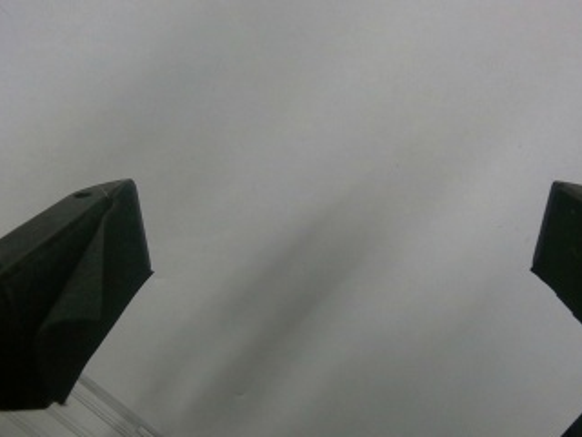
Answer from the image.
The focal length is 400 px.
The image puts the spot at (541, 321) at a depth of 159 millimetres.
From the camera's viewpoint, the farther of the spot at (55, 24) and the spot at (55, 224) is the spot at (55, 24).
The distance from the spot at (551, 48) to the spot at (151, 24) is 159 millimetres.
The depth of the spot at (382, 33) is 152 millimetres.
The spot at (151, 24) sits 151 millimetres from the camera.
